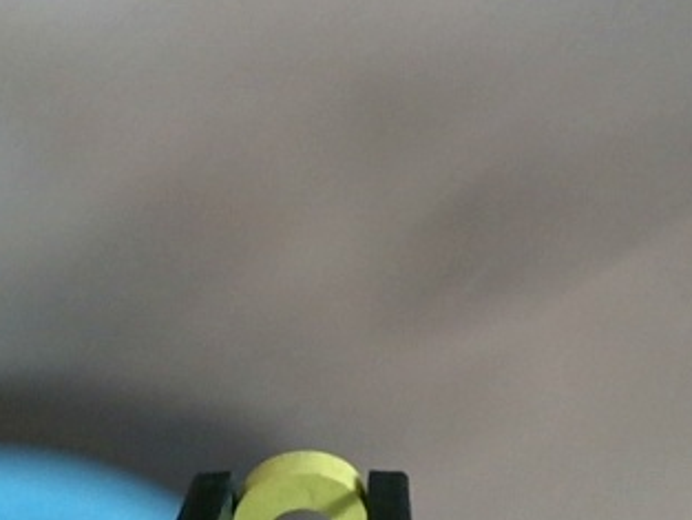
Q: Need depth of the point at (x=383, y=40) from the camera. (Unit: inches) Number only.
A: 7.7
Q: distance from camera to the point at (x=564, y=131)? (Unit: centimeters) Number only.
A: 20.5
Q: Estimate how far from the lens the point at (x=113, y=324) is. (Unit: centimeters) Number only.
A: 21.7
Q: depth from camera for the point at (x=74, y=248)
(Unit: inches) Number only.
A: 8.2
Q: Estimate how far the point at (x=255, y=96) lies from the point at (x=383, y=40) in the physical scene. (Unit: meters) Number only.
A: 0.032
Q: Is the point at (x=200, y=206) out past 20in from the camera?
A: no
